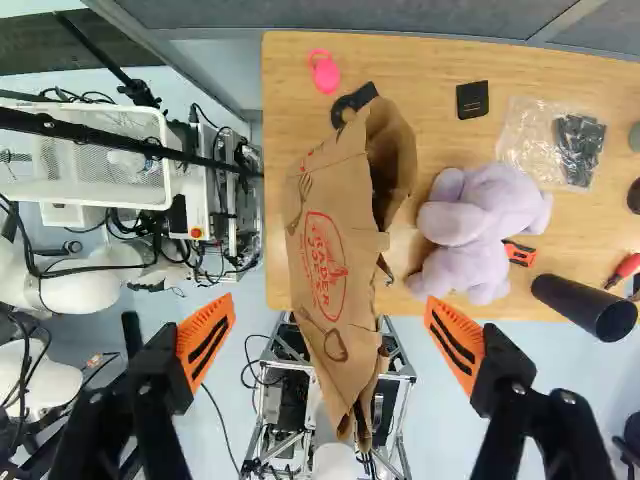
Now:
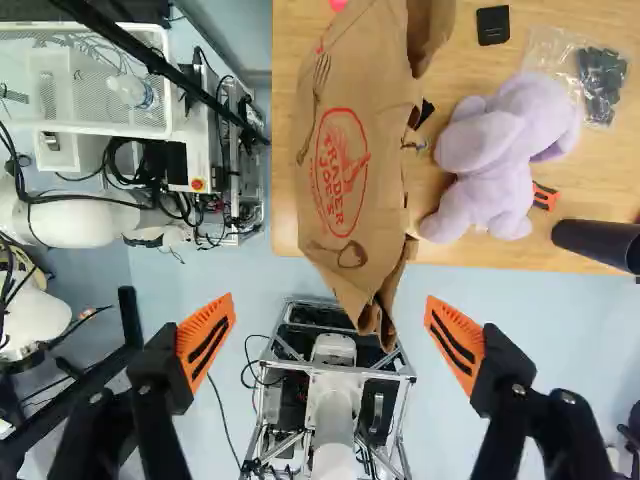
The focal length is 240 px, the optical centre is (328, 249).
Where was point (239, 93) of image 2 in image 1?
[235, 139]
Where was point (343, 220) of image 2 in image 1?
[329, 304]
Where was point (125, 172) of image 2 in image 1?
[127, 219]
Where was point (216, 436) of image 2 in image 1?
[219, 453]
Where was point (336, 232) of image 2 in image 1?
[323, 310]
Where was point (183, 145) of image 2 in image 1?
[182, 197]
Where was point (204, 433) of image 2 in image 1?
[207, 450]
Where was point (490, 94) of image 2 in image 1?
[469, 167]
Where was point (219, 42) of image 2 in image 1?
[215, 90]
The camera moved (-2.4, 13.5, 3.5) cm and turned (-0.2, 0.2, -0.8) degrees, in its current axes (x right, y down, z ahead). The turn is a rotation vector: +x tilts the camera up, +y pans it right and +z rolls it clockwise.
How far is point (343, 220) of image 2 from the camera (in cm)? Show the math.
In image 1: (329, 304)
Lens distortion: small
Without the rotation = (329, 304) rotated by (0.2, -0.2, 0.8) degrees = (327, 303)
Disparity in y = 303 - 220 = 83 px
Pixels from centre = 303 - 249 = 54 px
Depth = (focal length * move down - pixels from centre * move ahead) / disparity = (240 * 13.5 - 54 * 3.5) / 83 = (3240 - 189) / 83 = 3051 / 83 = 36.8 cm
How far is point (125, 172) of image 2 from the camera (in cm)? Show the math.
In image 1: (127, 219)
Lens distortion: small
Without the rotation = (127, 219) rotated by (0.2, -0.2, 0.8) degrees = (126, 215)
Disparity in y = 215 - 172 = 43 px
Pixels from centre = 215 - 249 = -34 px
Depth = (focal length * move down - pixels from centre * move ahead) / disparity = (240 * 13.5 - (-34) * 3.5) / 43 = (3240 - (-119)) / 43 = 3359 / 43 = 78.1 cm
